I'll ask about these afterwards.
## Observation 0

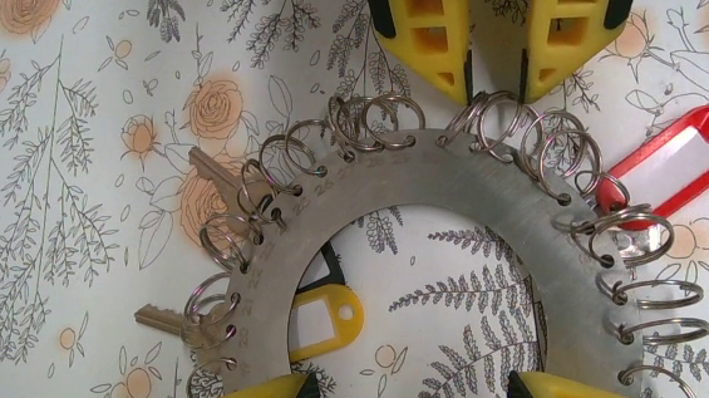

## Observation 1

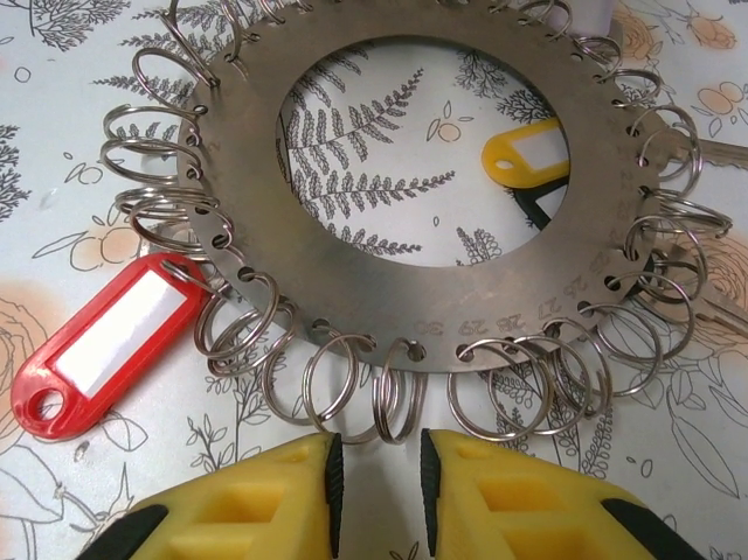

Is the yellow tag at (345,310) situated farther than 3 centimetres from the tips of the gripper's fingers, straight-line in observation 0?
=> Yes
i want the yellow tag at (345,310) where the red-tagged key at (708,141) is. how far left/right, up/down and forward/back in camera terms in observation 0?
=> Right 11.4 centimetres, up 5.6 centimetres, back 2.2 centimetres
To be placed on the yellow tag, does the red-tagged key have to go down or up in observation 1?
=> Up
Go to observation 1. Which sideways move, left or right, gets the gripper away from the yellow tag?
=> Left
